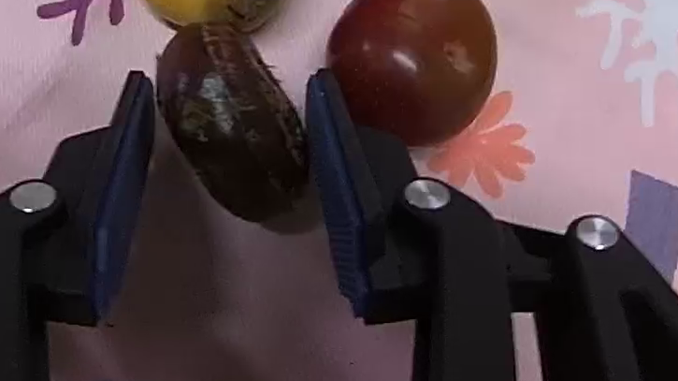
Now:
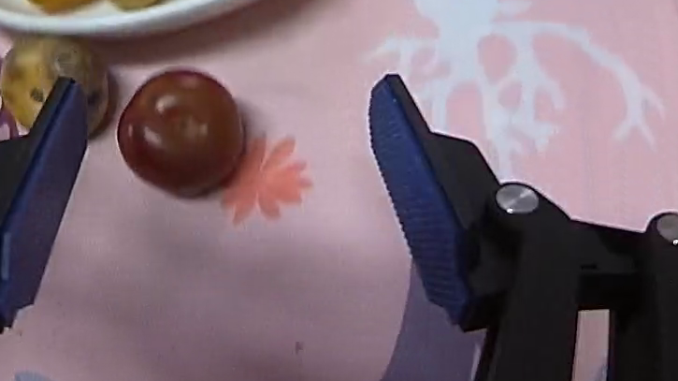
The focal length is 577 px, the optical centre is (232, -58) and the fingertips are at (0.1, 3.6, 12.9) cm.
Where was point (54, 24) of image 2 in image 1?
out of view
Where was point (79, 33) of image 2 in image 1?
out of view
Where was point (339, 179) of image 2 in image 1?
[563, 158]
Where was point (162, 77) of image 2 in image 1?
out of view
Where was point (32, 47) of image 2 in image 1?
out of view
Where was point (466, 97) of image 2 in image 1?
[670, 88]
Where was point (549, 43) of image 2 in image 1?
out of view
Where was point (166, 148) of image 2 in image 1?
[419, 79]
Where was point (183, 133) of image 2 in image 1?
[449, 66]
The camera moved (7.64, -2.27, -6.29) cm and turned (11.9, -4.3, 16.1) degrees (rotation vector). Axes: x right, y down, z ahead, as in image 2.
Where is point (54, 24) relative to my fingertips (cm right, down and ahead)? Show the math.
Match in image 1: out of view, so can't triangulate
Depth by eye ≈ 19.7 cm
Right of the camera ≈ -6.3 cm
Down from the camera ≈ 2.9 cm
Offset = (right, down, depth) - fingertips = (-6.3, 2.9, 19.7) - (0.1, 3.6, 12.9) = (-6.4, -0.7, 6.8) cm
Is that point where the fingertips would close? no
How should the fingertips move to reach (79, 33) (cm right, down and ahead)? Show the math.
Match in image 1: out of view, so can't triangulate
Depth by eye ≈ 19.7 cm
Right of the camera ≈ -5.4 cm
Down from the camera ≈ 3.2 cm
Offset = (right, down, depth) - fingertips = (-5.4, 3.2, 19.7) - (0.1, 3.6, 12.9) = (-5.5, -0.4, 6.8) cm
Is that point where the fingertips would close? no
